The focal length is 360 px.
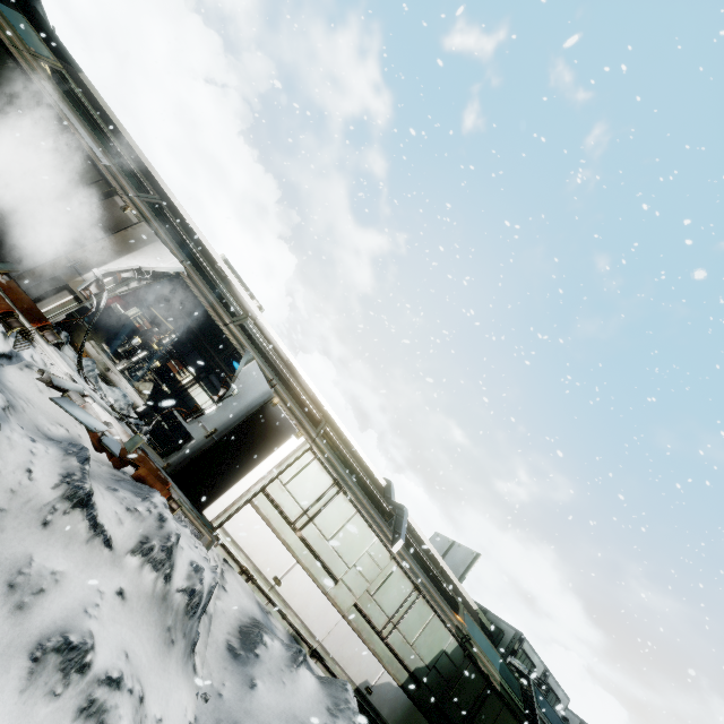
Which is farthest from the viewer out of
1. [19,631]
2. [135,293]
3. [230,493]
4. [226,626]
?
[135,293]

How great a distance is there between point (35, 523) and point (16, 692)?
4.33 feet

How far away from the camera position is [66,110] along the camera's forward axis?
8008 millimetres

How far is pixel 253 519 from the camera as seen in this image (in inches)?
318

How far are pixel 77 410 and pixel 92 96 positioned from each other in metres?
10.1

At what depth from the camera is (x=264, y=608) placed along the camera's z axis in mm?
7766

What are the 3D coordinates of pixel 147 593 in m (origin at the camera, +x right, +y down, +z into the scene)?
(-2.48, 2.68, 4.19)

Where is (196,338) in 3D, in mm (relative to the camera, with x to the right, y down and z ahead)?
(-6796, -951, 14844)

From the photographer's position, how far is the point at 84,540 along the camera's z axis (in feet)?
12.4

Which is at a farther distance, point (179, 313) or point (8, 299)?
point (179, 313)

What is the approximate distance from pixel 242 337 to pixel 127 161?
5537 millimetres

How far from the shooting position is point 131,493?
4.83 m

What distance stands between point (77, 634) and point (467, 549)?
59.3 ft

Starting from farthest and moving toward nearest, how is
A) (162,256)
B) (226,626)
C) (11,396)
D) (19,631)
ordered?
(162,256), (226,626), (11,396), (19,631)

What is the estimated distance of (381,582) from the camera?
358 inches

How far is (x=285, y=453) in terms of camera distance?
28.5 feet

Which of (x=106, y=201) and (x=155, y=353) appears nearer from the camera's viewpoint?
(x=106, y=201)

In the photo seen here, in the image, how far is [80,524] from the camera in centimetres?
380

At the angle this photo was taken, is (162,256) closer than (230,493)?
Yes

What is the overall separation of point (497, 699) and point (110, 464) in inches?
462

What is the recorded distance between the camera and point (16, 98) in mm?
7266

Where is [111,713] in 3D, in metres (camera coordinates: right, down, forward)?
(-2.07, 2.90, 2.99)

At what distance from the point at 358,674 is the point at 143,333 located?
42.1ft
